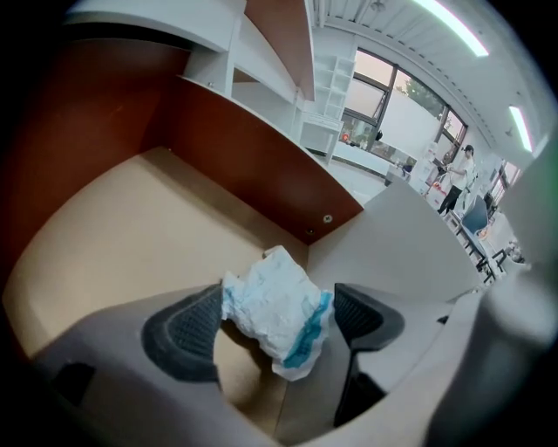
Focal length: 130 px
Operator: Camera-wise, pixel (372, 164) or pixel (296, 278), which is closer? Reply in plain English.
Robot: Pixel (296, 278), it seems.
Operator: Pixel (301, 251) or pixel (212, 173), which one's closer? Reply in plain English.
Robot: Pixel (212, 173) is closer to the camera.
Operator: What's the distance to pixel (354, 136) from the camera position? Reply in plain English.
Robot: 2.34 m or so.
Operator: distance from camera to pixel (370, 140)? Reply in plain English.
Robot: It's 2.30 m away.
